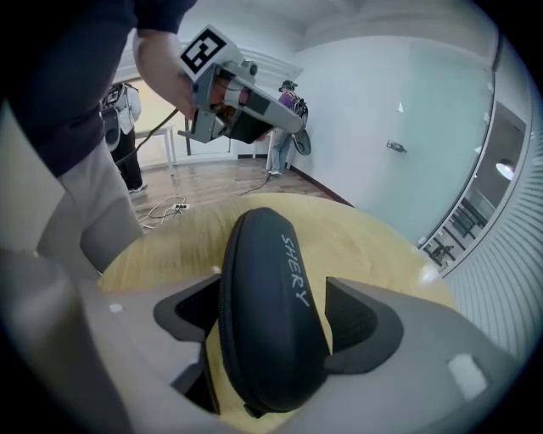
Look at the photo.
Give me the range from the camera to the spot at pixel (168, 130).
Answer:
About 1.39m
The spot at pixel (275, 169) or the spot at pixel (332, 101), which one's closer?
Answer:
The spot at pixel (332, 101)
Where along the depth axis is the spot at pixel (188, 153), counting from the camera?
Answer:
About 2.37m
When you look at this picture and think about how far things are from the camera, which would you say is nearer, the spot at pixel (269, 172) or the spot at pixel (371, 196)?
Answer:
The spot at pixel (371, 196)
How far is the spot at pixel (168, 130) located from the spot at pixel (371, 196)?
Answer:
About 2.95m
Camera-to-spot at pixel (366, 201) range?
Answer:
About 1.42m
